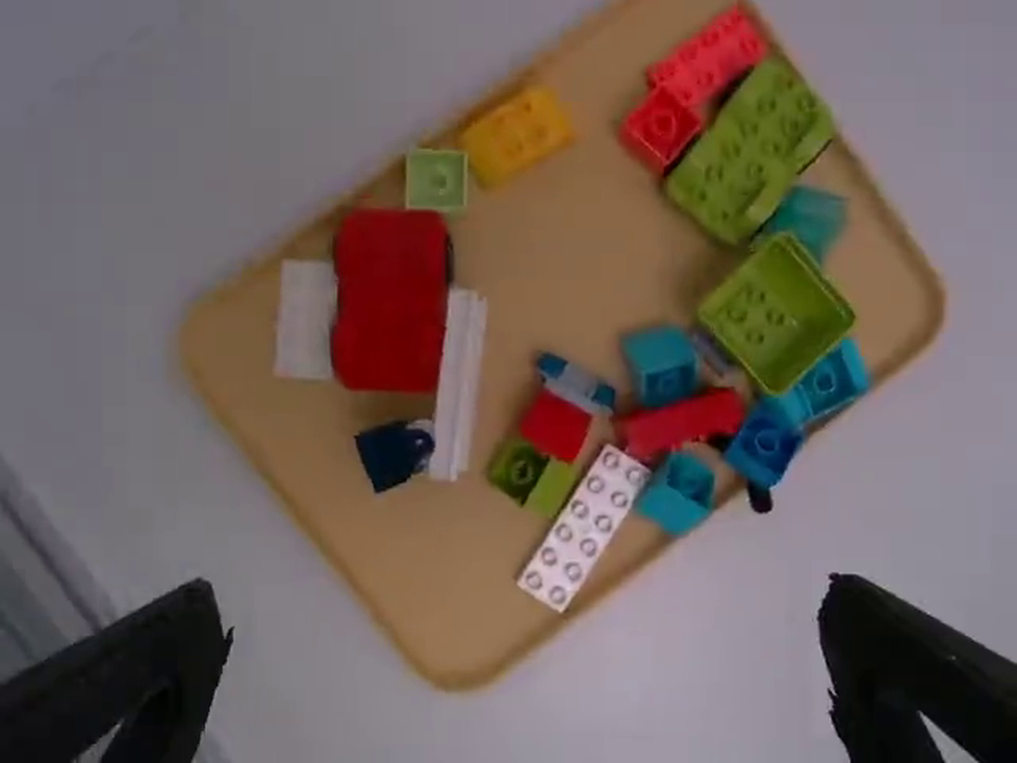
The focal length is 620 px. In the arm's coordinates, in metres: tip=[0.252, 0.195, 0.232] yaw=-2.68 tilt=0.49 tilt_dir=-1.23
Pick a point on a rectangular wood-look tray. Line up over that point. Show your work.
Rectangular wood-look tray: pixel (437, 611)
Going straight down, the gripper lands at: (496, 464)
Error right in the picture ≈ -0.034 m
Error up in the picture ≈ -0.086 m
Picture right, in the arm's axes = (cos(yaw), sin(yaw)) = (cos(-2.68), sin(-2.68)) = (-0.895, -0.445)
Picture up, in the arm's axes = (-sin(yaw), cos(yaw)) = (0.445, -0.895)
Move = error right * picture right + error up * picture up = -0.034 * (-0.895, -0.445) + (-0.086) * (0.445, -0.895) = (-0.008, 0.092) m
Target = tip + move = (0.252, 0.195) + (-0.008, 0.092) = (0.244, 0.287) m
Distance to move = sqrt((-0.008)^2 + 0.092^2) = 0.092 m
Already lined up (within 0.02 m)? 0.092 >= 0.02, so no
